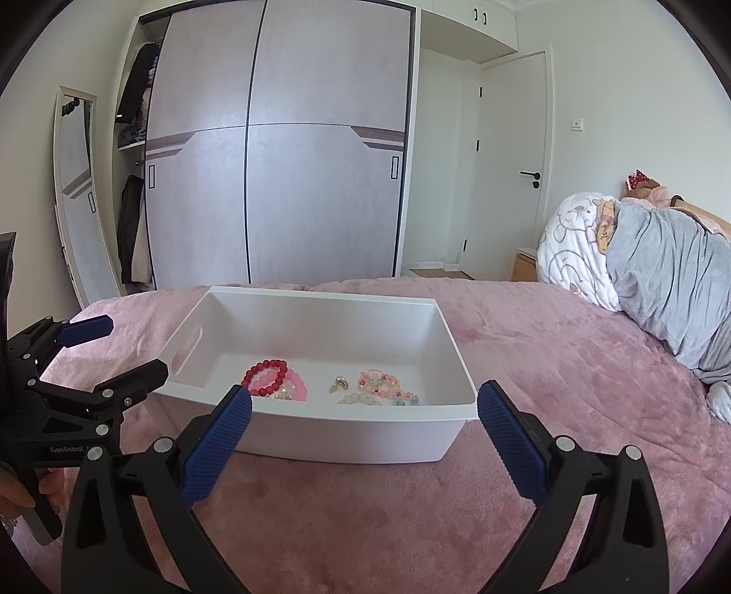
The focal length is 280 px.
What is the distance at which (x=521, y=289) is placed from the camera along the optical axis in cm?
67.2

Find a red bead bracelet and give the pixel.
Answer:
(266, 376)

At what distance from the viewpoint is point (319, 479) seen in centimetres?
22.6

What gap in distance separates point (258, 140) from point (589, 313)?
168.9 centimetres

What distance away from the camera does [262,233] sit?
1.532 metres

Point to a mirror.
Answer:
[76, 192]

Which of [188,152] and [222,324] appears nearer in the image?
[222,324]

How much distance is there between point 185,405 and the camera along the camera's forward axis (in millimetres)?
188

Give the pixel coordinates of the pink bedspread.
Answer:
(548, 365)

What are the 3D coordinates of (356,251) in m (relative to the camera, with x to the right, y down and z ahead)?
(-0.058, -0.336, 1.754)

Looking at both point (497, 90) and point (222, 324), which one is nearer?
point (222, 324)

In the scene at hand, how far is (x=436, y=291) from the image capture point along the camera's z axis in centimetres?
57.2

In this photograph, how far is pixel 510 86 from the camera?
1.475 m

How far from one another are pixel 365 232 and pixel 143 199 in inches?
57.28

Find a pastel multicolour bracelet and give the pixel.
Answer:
(386,384)

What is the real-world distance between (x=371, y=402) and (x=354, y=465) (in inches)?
3.34

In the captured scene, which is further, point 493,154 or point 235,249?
point 493,154

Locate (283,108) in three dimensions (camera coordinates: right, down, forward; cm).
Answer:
(-45.6, -109.1, 123.2)

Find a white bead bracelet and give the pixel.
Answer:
(360, 399)

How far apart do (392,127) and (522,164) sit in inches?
40.37

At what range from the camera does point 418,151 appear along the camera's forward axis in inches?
80.25

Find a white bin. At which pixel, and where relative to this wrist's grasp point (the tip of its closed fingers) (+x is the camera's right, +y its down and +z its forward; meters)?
(365,433), offset (-0.001, 0.067, 0.081)

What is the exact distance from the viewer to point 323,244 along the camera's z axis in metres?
1.673
